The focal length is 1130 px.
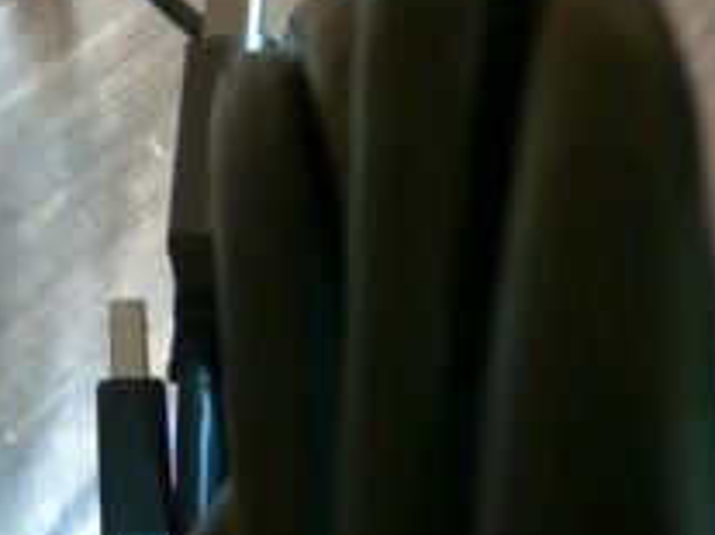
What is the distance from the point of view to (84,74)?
23.2 centimetres

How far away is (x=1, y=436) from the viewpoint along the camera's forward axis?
8.88 inches

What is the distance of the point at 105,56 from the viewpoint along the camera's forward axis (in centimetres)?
23.4

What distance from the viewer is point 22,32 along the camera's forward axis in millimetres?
225

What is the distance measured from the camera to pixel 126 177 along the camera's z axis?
23.8 cm

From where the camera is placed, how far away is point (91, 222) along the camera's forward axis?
234mm

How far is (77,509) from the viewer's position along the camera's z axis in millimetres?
235

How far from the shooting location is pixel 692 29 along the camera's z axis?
1.047 feet
